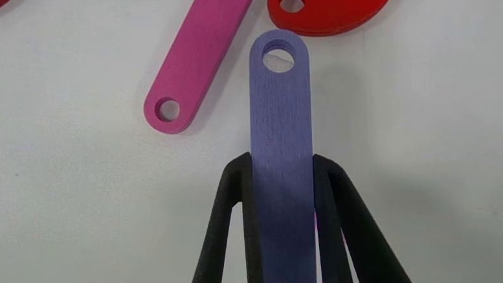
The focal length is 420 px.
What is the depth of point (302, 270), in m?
0.117
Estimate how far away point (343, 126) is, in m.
0.162
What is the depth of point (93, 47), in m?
0.160
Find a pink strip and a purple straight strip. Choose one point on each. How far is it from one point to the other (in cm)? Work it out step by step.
Pink strip: at (210, 38), depth ~ 15.4 cm
Purple straight strip: at (280, 116), depth ~ 12.0 cm
Gap across the image ~ 4.2 cm
Depth gap = 15.4 - 12.0 = 3.4 cm
Distance = sqrt(gap across the image**2 + depth gap**2) = sqrt(4.2**2 + 3.4**2) = 5.4 cm
